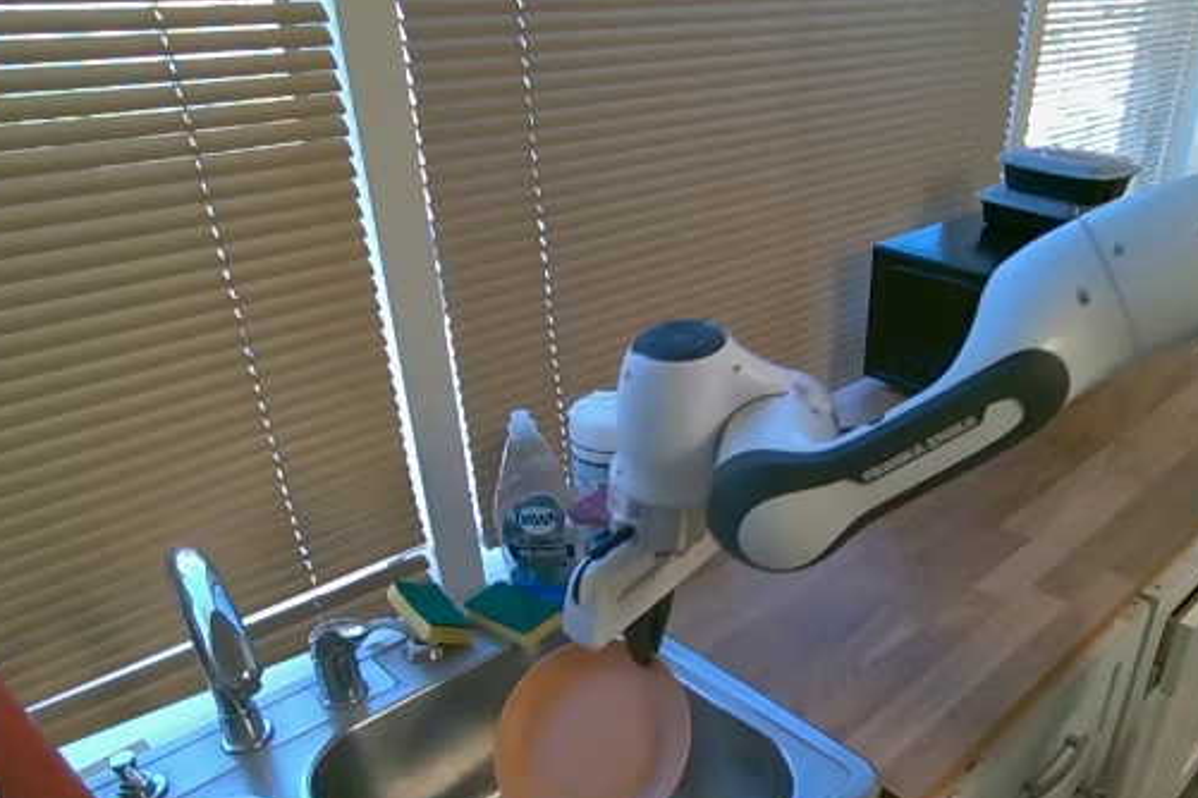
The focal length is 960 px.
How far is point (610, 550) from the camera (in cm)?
77.3
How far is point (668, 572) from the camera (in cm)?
85.0
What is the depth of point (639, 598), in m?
0.825
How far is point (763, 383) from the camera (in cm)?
72.9
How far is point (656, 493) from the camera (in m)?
0.758
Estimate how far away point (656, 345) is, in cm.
71.8
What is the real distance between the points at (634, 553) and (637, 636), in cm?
12.8
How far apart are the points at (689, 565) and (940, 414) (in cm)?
32.3
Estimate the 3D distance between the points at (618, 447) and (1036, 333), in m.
0.317
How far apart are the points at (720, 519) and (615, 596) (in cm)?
15.6
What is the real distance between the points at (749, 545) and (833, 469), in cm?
7.9
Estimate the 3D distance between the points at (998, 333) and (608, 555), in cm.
34.3
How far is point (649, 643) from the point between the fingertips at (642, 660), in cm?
3.7
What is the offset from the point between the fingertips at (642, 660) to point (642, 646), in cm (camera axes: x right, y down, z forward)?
0.2, -1.9, -3.5
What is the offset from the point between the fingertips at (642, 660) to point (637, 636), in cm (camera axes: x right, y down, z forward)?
-0.2, -2.9, -4.1
